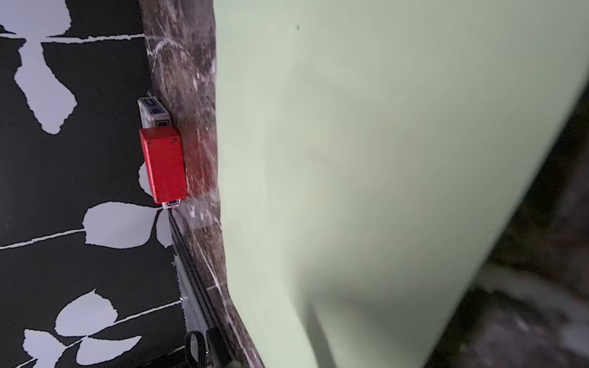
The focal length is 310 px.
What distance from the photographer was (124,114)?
39.3 cm

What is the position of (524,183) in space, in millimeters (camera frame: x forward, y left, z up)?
(47, -35, 0)

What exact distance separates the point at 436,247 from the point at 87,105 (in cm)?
42.1

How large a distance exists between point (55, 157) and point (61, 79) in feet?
0.279

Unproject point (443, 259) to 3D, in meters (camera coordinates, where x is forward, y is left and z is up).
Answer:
(0.062, -0.030, -0.014)

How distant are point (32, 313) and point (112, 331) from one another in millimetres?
112

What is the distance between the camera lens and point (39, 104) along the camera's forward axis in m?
0.348

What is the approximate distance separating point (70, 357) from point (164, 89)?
1.432 feet

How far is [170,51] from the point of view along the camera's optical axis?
239 millimetres

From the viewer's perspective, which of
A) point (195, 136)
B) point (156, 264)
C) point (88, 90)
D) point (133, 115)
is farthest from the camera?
point (156, 264)

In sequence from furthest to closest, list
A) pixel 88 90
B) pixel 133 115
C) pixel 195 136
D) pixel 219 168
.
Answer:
1. pixel 133 115
2. pixel 88 90
3. pixel 195 136
4. pixel 219 168

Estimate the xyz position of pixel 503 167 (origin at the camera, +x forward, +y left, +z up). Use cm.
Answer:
(4.9, -3.3, 0.2)

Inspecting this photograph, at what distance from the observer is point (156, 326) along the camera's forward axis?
0.535 metres

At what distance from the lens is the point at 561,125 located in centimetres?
4.2

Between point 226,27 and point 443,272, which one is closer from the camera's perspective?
point 443,272

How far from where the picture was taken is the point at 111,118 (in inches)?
15.27

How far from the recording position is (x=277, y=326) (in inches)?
5.90

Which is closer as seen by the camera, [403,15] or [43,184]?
[403,15]

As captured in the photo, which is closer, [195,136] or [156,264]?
[195,136]

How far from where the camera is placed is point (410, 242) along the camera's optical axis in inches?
2.68

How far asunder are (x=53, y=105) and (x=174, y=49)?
22.3 cm

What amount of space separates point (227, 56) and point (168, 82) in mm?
159

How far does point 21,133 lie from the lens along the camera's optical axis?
1.150ft
